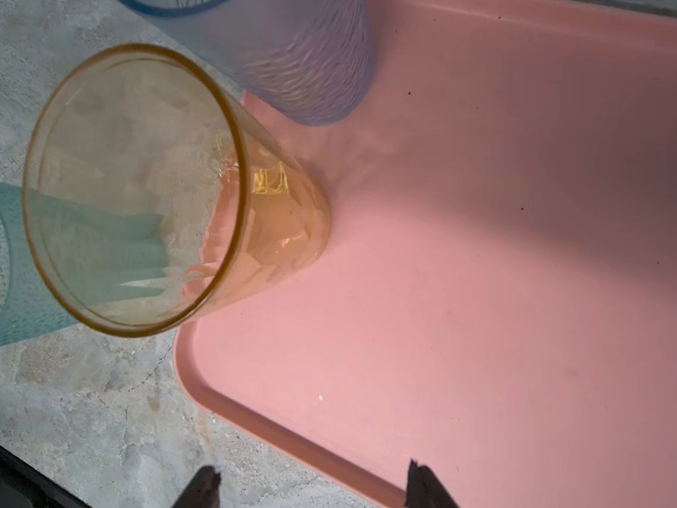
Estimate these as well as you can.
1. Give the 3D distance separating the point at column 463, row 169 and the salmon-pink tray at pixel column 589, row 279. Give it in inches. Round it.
approx. 3 inches
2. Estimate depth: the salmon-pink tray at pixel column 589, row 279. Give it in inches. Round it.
approx. 9 inches
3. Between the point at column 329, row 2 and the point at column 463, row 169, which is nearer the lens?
the point at column 329, row 2
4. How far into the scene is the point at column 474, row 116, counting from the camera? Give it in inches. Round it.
approx. 9 inches
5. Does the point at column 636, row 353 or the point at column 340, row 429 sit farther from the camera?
the point at column 340, row 429
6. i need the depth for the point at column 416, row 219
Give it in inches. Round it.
approx. 9 inches
